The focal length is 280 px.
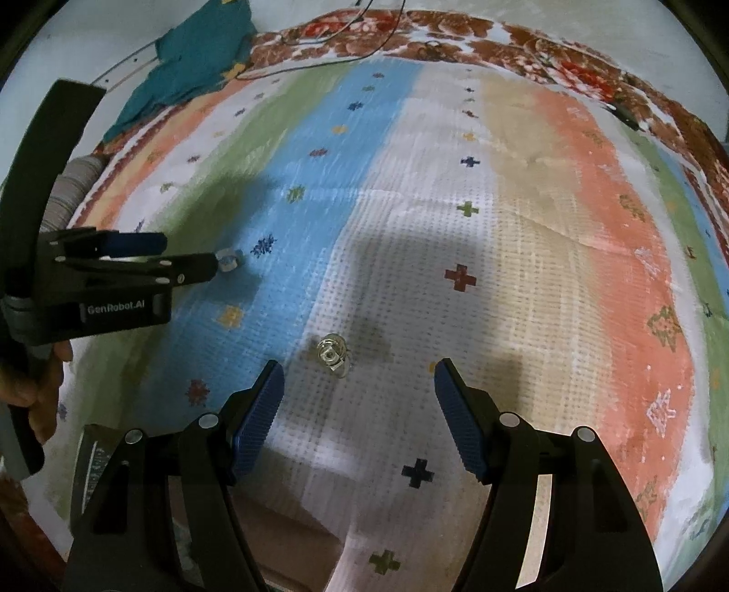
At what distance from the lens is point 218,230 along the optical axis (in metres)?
0.21

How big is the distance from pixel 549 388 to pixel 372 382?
0.10 meters

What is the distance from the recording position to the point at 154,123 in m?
0.43

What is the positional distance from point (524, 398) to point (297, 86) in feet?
1.61

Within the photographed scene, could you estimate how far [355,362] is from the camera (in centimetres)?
15.0

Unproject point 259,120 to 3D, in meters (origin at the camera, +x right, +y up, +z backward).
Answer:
(-0.139, 0.236, -0.302)

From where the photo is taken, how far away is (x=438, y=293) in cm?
16.1

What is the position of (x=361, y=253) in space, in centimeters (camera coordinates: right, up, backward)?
(-0.2, 2.9, -18.1)

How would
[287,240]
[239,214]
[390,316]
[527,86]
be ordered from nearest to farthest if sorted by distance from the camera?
[390,316], [287,240], [239,214], [527,86]

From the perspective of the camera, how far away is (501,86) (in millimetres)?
308

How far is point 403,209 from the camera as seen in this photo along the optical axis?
0.635 feet

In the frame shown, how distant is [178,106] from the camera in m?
0.45

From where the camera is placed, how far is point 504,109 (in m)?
0.27

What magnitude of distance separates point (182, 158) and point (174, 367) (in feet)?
0.97

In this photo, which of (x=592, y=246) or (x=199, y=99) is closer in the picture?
(x=592, y=246)

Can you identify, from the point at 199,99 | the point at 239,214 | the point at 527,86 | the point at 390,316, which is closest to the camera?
the point at 390,316

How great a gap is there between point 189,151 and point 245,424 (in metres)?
0.39

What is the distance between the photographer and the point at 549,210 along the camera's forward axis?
18.1 cm

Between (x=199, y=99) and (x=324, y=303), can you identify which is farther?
(x=199, y=99)

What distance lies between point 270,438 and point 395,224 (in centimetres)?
15.7

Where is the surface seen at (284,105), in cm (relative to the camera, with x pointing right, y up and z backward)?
(-11.2, 27.1, -31.6)

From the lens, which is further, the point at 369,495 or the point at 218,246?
the point at 218,246

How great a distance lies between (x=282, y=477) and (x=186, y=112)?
0.65 m
